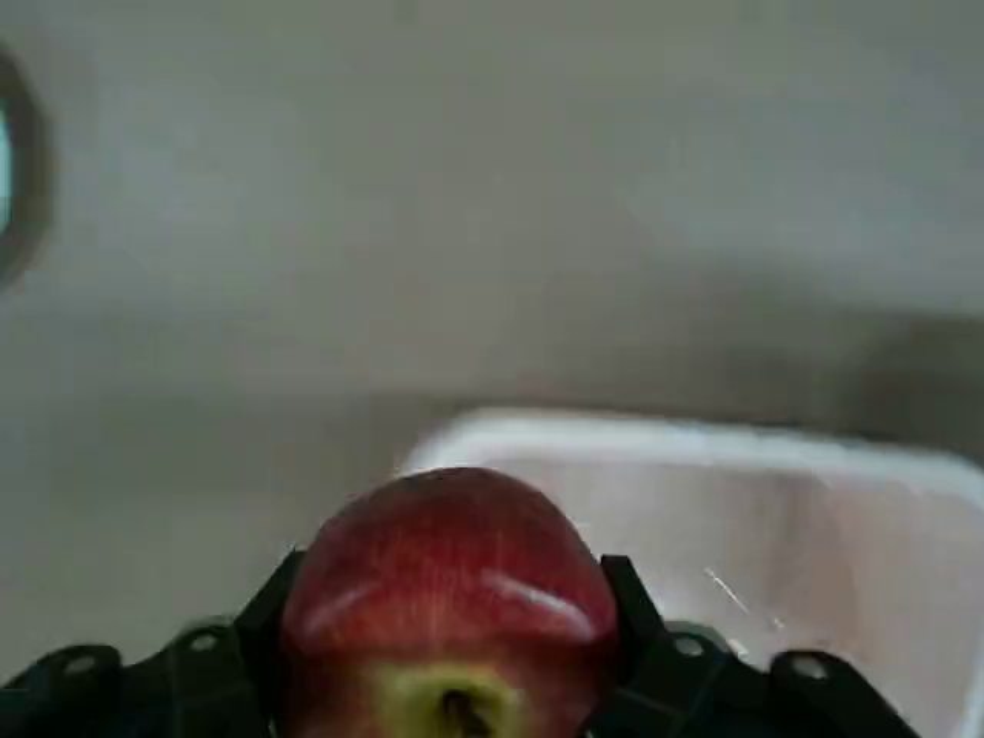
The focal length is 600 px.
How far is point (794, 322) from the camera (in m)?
0.42
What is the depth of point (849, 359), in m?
0.42
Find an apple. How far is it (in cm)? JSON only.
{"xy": [449, 614], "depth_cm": 10.6}
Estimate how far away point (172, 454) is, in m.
0.41
